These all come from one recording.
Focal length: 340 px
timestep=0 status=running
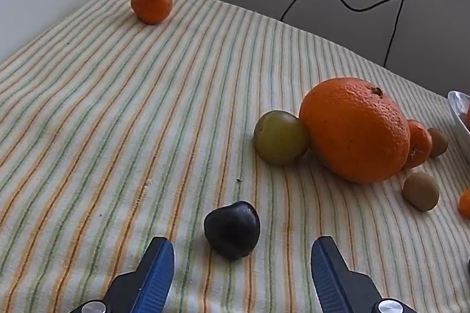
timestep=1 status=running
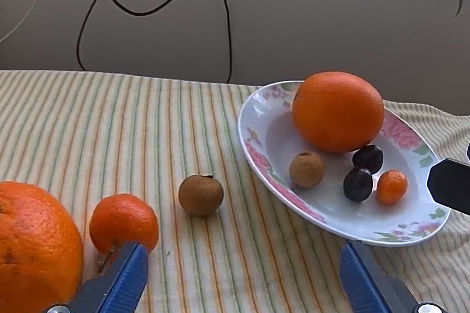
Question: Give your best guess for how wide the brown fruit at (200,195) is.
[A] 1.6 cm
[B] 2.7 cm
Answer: [B] 2.7 cm

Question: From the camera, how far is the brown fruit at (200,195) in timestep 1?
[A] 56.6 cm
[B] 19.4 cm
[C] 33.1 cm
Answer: [B] 19.4 cm

